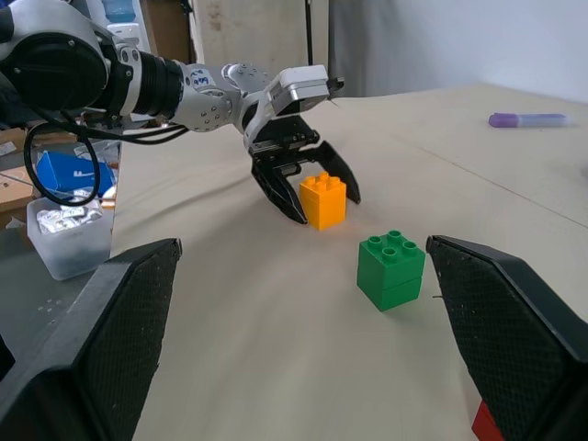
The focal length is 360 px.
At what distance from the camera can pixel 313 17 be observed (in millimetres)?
1111

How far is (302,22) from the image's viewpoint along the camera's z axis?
1115 mm

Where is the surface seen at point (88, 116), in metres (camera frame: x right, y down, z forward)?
(-0.172, -0.088, 0.309)

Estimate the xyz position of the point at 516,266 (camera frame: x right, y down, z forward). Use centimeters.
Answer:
(4.6, 1.0, 7.3)

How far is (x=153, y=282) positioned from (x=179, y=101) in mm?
288

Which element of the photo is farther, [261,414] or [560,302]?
[261,414]

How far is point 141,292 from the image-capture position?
76 millimetres

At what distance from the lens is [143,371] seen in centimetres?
7.5

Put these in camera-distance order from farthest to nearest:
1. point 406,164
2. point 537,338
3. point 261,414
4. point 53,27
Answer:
1. point 406,164
2. point 53,27
3. point 261,414
4. point 537,338

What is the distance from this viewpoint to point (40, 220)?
1395mm

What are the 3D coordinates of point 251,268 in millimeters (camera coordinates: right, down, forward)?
(-29, 40, 288)

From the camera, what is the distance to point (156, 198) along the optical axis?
0.399 m

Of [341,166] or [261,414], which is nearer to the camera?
[261,414]

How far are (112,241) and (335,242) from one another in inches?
7.93

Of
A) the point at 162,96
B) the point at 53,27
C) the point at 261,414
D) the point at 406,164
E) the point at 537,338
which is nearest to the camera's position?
the point at 537,338

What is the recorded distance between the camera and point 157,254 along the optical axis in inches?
3.45

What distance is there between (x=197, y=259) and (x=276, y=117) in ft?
0.464

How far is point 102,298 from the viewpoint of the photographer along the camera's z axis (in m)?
0.066

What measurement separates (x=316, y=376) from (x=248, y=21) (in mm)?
1090

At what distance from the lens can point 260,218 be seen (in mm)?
355

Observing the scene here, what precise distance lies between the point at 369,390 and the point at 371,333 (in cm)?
4.2

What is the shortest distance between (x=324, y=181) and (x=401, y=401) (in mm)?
191

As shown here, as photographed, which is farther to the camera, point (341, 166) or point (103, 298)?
point (341, 166)
